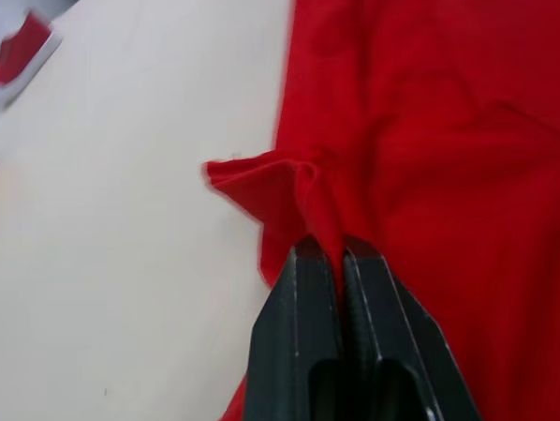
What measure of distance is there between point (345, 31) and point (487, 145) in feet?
0.37

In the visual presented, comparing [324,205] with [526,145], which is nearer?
[324,205]

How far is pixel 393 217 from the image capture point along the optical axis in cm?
13.4

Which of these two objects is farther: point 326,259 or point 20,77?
point 20,77

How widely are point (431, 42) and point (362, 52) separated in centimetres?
3.6

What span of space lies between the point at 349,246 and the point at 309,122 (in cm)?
11.4

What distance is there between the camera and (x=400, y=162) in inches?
5.65

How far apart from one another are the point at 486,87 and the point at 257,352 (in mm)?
146

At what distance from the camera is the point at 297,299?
6.3 cm

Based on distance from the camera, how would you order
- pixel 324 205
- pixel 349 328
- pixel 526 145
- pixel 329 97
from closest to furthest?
1. pixel 349 328
2. pixel 324 205
3. pixel 526 145
4. pixel 329 97

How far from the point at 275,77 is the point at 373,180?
0.421 ft

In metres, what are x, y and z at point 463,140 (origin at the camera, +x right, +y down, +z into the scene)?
(0.070, -0.027, 0.139)

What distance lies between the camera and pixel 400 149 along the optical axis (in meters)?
0.15

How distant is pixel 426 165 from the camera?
0.14 metres

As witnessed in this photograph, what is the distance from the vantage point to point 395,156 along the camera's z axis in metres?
0.15

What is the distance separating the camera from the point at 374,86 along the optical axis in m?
0.18

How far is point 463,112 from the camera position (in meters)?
0.15

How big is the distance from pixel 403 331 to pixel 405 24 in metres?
0.18

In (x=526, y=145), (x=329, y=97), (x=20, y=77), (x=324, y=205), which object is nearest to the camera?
(x=324, y=205)

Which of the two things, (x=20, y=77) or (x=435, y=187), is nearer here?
(x=435, y=187)

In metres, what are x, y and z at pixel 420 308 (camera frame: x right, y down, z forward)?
(0.025, 0.017, 0.064)

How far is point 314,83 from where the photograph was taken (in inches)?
7.61

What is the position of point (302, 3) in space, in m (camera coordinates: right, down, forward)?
(0.016, -0.142, 0.251)
